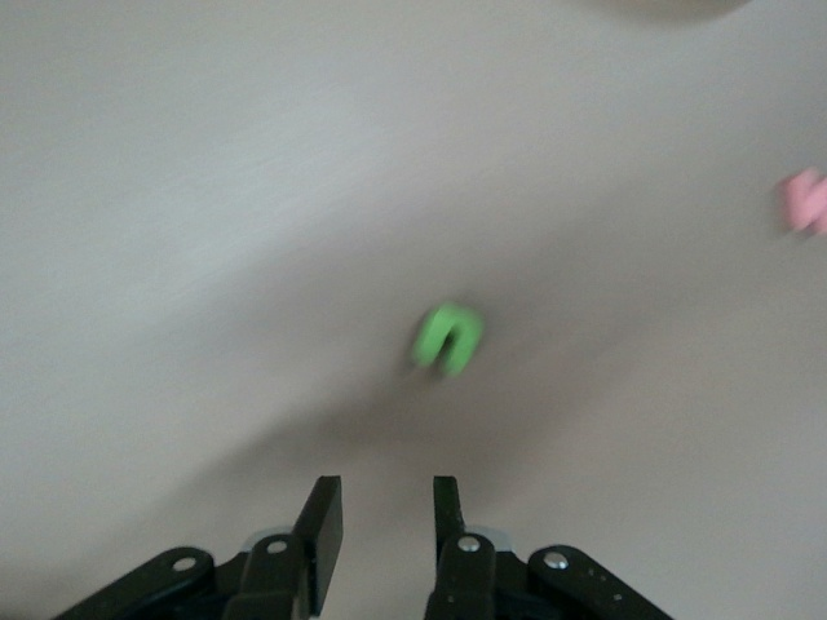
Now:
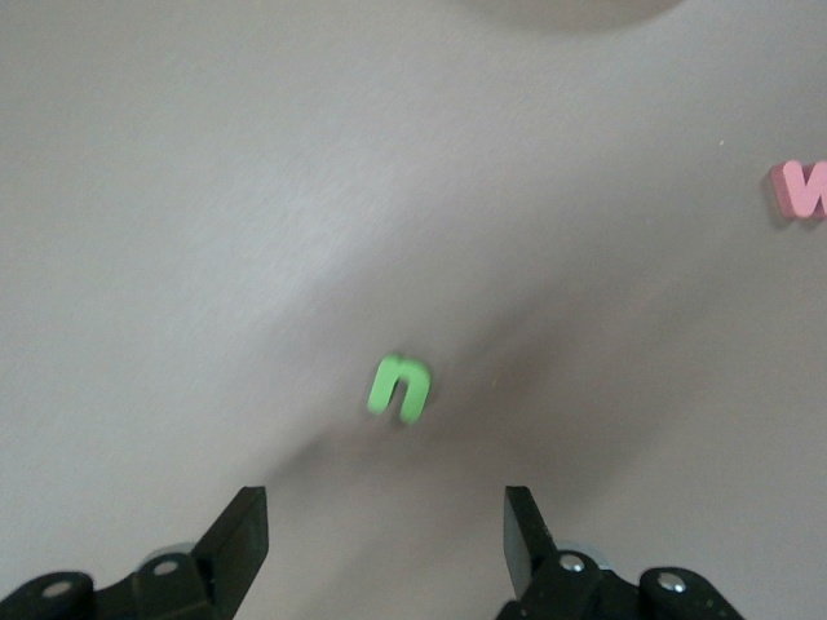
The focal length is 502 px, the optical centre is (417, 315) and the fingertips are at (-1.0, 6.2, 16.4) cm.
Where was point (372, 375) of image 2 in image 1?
[424, 324]
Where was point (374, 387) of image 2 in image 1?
[426, 336]
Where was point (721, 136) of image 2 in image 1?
[747, 139]
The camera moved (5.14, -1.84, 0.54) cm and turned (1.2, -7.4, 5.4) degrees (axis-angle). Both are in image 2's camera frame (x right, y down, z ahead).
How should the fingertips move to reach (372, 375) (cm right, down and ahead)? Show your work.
Same point in image 1: (424, 324)
Lens distortion: small
With the camera's turn undone = (424, 324) rotated by (-1.2, 7.4, -5.4) degrees = (491, 331)
Shift in x = 491 - 372 = 119 px
Pixels from centre = 491 - 417 = 74 px
Depth = (focal length * move right - pixels from centre * move ahead) / shift = (502 * 5.14 - 74 * 0.54) / 119 = (2580.28 - 39.96) / 119 = 2540.32 / 119 = 21.3 cm
Right of the camera = (x - centre x) * depth / focal length = (372 - 417) * 21.3 / 502 = -1.9 cm
Down from the camera = (y - centre y) * depth / focal length = (375 - 315) * 21.3 / 502 = 2.5 cm
Offset = (right, down, depth) - fingertips = (-1.9, 2.5, 21.3) - (-1.0, 6.2, 16.4) = (-0.9, -3.7, 4.9) cm
Is that point where the fingertips would close? no
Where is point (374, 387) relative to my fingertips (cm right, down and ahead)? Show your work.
Same point in image 1: (426, 336)
Lens distortion: small
With the camera's turn undone = (426, 336) rotated by (-1.2, 7.4, -5.4) degrees = (494, 343)
Shift in x = 494 - 374 = 120 px
Pixels from centre = 494 - 417 = 77 px
Depth = (focal length * move right - pixels from centre * move ahead) / shift = (502 * 5.14 - 77 * 0.54) / 120 = (2580.28 - 41.58) / 120 = 2538.7 / 120 = 21.2 cm
Right of the camera = (x - centre x) * depth / focal length = (374 - 417) * 21.2 / 502 = -1.8 cm
Down from the camera = (y - centre y) * depth / focal length = (387 - 315) * 21.2 / 502 = 3.0 cm
Offset = (right, down, depth) - fingertips = (-1.8, 3.0, 21.2) - (-1.0, 6.2, 16.4) = (-0.8, -3.2, 4.8) cm
Is that point where the fingertips would close? no
